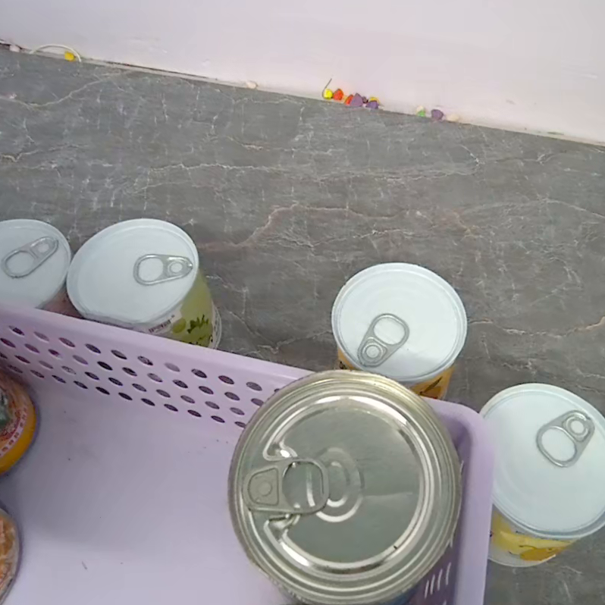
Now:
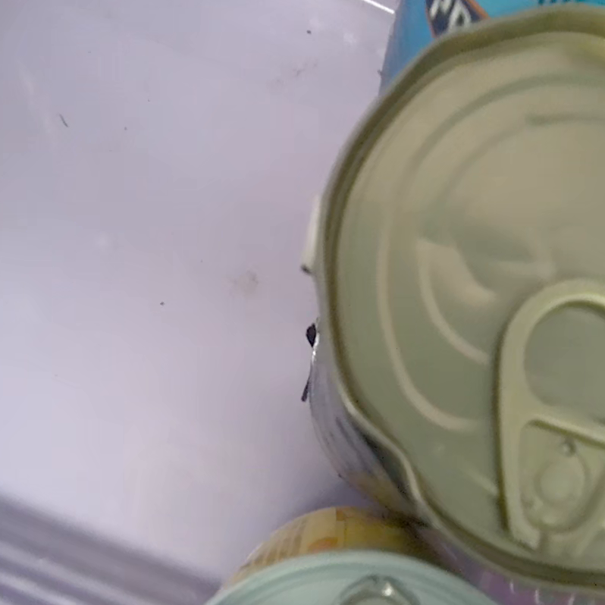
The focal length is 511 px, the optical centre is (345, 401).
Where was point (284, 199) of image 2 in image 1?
[212, 598]
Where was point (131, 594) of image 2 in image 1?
out of view
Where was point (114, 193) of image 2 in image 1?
out of view
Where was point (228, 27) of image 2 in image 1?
[179, 495]
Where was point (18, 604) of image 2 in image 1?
out of view
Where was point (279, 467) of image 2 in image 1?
out of view
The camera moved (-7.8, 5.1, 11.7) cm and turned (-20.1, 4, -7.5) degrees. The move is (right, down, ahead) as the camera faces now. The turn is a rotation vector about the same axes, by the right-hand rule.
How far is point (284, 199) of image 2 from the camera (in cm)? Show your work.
In image 1: (212, 598)
Lens distortion: small, but non-square pixels can throw off triangulation
Depth ≈ 17.1 cm
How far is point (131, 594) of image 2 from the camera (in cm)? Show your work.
In image 1: out of view, so can't triangulate
Depth ≈ 15.3 cm
